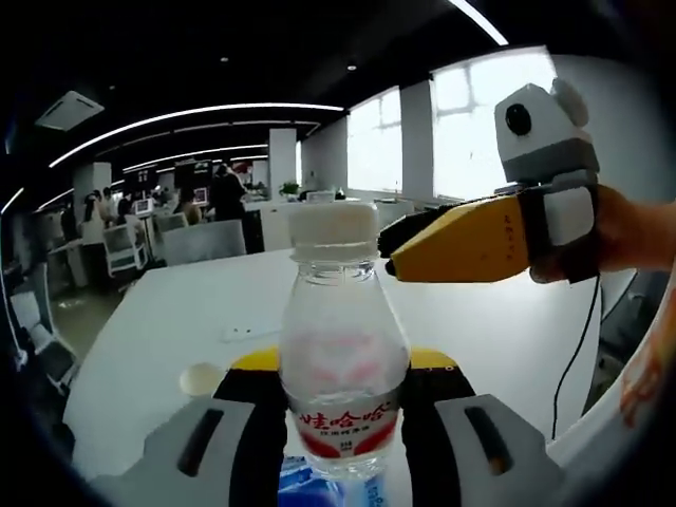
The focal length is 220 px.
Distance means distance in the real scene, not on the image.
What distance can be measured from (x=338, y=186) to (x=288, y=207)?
2099 mm

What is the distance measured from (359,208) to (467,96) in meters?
2.946

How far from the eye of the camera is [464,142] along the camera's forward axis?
6.999 feet

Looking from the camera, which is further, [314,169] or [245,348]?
[314,169]

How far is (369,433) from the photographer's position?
0.069 m

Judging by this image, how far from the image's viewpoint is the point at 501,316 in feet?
1.522

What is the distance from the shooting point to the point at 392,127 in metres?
3.156

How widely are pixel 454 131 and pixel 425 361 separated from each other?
2916 millimetres

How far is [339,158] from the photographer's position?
15.635 ft

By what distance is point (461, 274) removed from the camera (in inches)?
2.33

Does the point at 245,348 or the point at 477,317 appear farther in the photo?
the point at 477,317

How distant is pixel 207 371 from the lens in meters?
0.241

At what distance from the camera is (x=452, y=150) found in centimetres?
231.8

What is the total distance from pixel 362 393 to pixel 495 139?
2.642m

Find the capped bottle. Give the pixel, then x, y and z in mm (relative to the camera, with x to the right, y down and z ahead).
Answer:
[339,360], at (-2, 35, 64)

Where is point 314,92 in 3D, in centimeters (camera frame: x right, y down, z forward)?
(-57.7, -302.3, 345.7)

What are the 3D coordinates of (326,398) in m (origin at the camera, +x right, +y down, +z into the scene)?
(-0.006, 0.049, 0.063)

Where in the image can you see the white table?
[158,327]

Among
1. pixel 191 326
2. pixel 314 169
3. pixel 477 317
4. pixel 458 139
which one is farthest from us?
pixel 314 169
